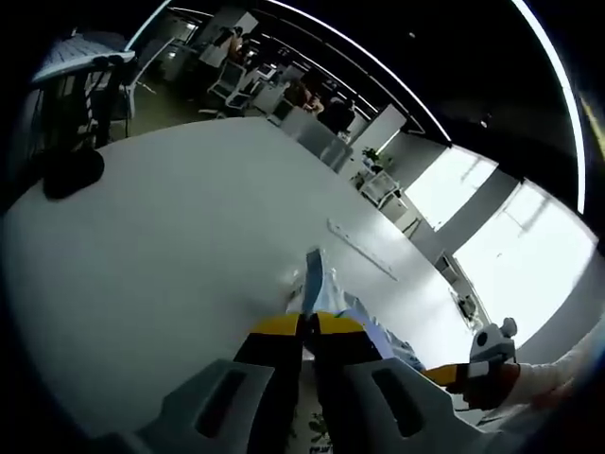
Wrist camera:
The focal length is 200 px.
the point at 369,164 observed depth:
337 centimetres
depth at the point at 458,275:
205 centimetres
the point at 263,244 depth:
30 centimetres
estimated depth of the point at 266,212:
37 centimetres
